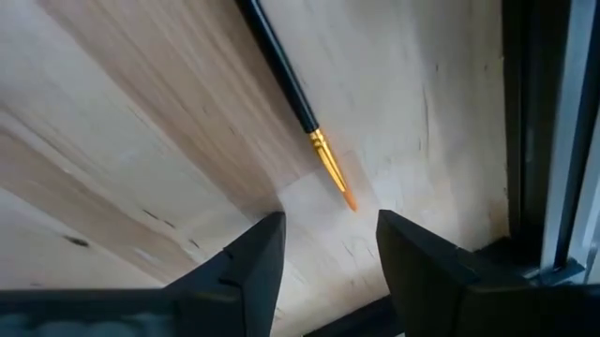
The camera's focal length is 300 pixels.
Does a rightward nudge carry the black frame rail at (540, 122) toward the centre or away from the centre of the image? -> away from the centre
If a scanner moves across this frame right to left, which of the thin paintbrush at (281, 75) or the black frame rail at (540, 122) gets scanned earlier? -> the black frame rail
